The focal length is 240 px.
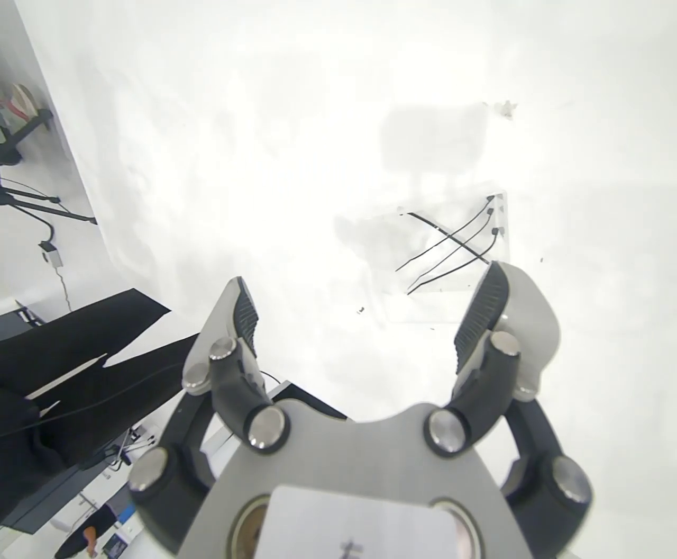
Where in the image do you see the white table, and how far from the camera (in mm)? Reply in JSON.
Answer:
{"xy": [264, 132], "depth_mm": 214}

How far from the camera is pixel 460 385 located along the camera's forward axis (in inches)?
2.80

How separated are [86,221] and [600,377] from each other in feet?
9.42

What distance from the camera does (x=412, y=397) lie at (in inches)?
11.23

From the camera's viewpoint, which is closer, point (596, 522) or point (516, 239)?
point (516, 239)

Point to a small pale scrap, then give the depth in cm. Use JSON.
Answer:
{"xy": [508, 107], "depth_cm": 14.6}

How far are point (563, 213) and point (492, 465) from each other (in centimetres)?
29.8

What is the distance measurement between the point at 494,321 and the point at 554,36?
0.526 feet

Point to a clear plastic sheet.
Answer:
(448, 303)

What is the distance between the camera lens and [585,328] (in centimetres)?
18.2

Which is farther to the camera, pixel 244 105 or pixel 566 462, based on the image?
pixel 244 105

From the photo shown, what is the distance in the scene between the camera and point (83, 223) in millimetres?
1856

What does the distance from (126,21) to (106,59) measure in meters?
0.06

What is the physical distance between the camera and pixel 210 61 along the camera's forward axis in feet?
0.67

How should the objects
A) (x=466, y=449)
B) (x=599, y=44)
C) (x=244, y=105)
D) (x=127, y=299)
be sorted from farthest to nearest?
1. (x=127, y=299)
2. (x=244, y=105)
3. (x=599, y=44)
4. (x=466, y=449)

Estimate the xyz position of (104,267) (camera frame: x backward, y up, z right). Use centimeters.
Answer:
(-200.9, -4.8, -216.8)

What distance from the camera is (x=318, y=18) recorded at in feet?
0.54

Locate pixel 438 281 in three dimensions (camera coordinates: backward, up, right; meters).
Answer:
(-0.211, -0.018, 0.071)

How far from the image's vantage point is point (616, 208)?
14.7 cm

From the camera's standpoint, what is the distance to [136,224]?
34.9cm
